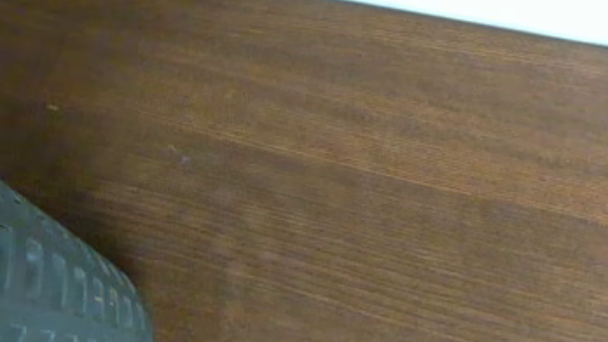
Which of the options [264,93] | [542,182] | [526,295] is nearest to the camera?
[526,295]

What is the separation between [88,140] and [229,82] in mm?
123

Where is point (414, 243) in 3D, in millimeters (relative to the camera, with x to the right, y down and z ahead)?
(81, 53, 406)

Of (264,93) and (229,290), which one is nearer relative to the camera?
(229,290)

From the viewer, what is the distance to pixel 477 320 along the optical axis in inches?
14.93

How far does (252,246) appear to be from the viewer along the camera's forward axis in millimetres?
424

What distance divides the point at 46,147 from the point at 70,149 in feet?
0.069

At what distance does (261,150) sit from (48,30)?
0.233 meters

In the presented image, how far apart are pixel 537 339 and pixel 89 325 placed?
0.277 metres

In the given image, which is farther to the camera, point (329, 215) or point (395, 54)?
point (395, 54)

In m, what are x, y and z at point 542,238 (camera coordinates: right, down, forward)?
(0.172, 0.048, 0.392)

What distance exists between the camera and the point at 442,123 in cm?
43.6

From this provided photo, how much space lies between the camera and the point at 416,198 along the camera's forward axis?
0.418 metres

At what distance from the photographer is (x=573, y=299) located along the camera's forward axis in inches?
14.69

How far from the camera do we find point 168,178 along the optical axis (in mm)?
455

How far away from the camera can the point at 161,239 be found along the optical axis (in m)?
0.437

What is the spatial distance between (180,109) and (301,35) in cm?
11.7

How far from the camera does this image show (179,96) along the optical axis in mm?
481

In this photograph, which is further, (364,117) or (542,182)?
(364,117)

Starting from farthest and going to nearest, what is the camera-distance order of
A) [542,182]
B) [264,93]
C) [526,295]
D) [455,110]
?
[264,93] → [455,110] → [542,182] → [526,295]

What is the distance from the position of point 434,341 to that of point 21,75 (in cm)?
40.6

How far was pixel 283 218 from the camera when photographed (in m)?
0.428

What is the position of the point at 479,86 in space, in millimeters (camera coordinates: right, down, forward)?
(140, -68, 443)
